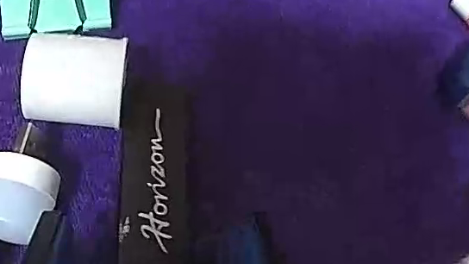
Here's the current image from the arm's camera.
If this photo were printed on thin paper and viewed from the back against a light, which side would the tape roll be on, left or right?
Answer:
Right.
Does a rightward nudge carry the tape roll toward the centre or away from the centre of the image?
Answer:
Toward the centre.
